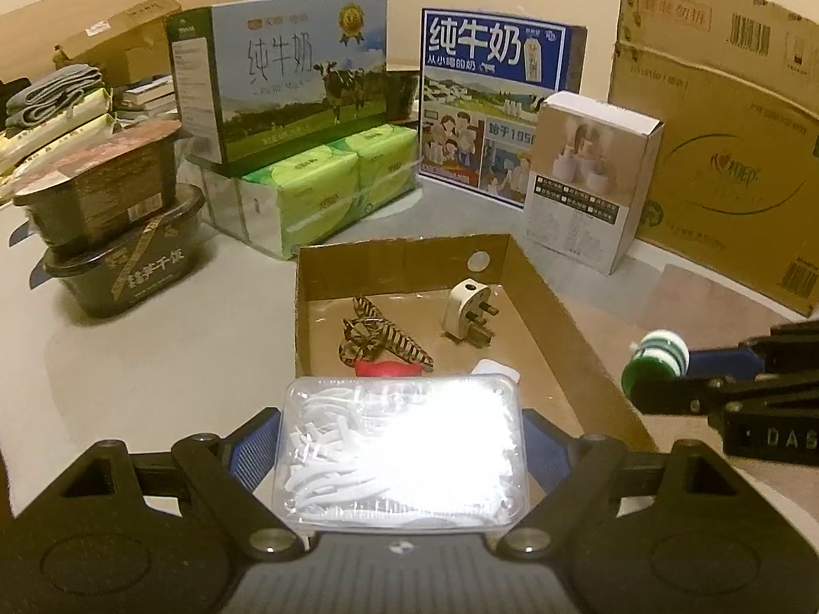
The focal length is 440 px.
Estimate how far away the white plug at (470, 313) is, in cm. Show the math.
Real size ≈ 5.3 cm
Edges: (464, 339), (478, 282)
Apparent size = √((478 − 464)² + (339 − 282)²) = 59 px
Distance = focal length × real size / apparent size = 440 × 5.3 / 59 = 39.5 cm
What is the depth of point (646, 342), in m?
0.188
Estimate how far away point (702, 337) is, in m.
0.404
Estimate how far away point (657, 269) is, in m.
0.503
